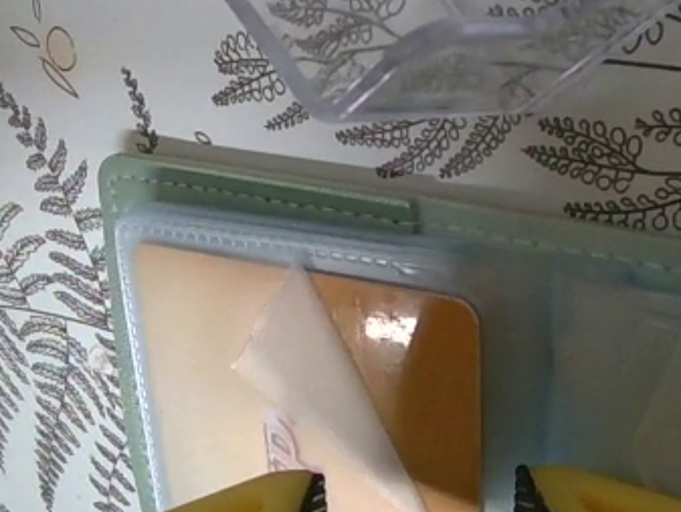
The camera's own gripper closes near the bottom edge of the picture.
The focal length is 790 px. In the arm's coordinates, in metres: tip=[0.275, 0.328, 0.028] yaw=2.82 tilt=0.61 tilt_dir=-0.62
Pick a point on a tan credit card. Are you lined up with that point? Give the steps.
Tan credit card: pixel (417, 365)
Going straight down, the gripper lands at: (443, 482)
Gap right in the image ~ -0.004 m
Gap up in the image ~ 0.015 m
Image right, in the arm's axes = (cos(yaw), sin(yaw)) = (cos(2.82), sin(2.82)) = (-0.949, 0.316)
Image up, in the arm's axes = (-sin(yaw), cos(yaw)) = (-0.316, -0.949)
Move = gap right * image right + gap up * image up = -0.004 * (-0.949, 0.316) + 0.015 * (-0.316, -0.949) = (-0.001, -0.015) m
Goal = tip + move = (0.275, 0.328) + (-0.001, -0.015) = (0.274, 0.313) m
Distance to move = sqrt((-0.001)**2 + (-0.015)**2) = 0.015 m
Lined up (within 0.02 m)? 0.015 < 0.02, so yes
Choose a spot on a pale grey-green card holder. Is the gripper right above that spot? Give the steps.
Pale grey-green card holder: pixel (265, 203)
Going straight down, the gripper lands at: (443, 482)
Gap right in the image ~ -0.031 m
Gap up in the image ~ 0.031 m
Image right, in the arm's axes = (cos(yaw), sin(yaw)) = (cos(2.82), sin(2.82)) = (-0.949, 0.316)
Image up, in the arm's axes = (-sin(yaw), cos(yaw)) = (-0.316, -0.949)
Move = gap right * image right + gap up * image up = -0.031 * (-0.949, 0.316) + 0.031 * (-0.316, -0.949) = (0.020, -0.039) m
Goal = tip + move = (0.275, 0.328) + (0.020, -0.039) = (0.295, 0.289) m
Distance to move = sqrt(0.020**2 + (-0.039)**2) = 0.044 m
Lined up (within 0.02 m)? 0.044 >= 0.02, so no
